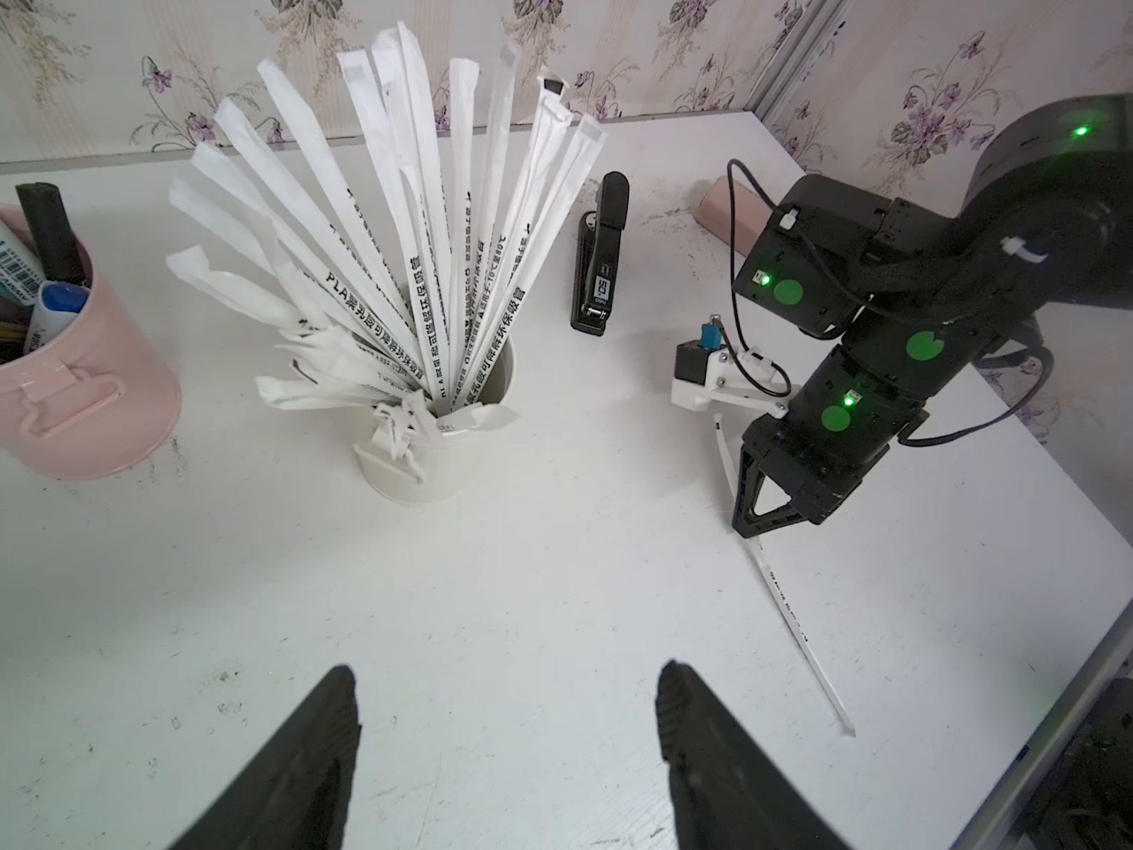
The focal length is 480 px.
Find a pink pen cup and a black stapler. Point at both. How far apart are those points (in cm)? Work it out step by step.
Pink pen cup: at (78, 405), depth: about 24.1 cm
Black stapler: at (602, 225), depth: about 44.4 cm
Gap across the image: about 34.1 cm
Depth gap = 44.4 - 24.1 = 20.3 cm
Straight-line distance = sqrt(gap across the image^2 + depth gap^2) = sqrt(34.1^2 + 20.3^2) = 39.7 cm
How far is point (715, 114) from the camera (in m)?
0.692
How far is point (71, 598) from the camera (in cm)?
26.6
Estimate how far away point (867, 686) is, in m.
0.364
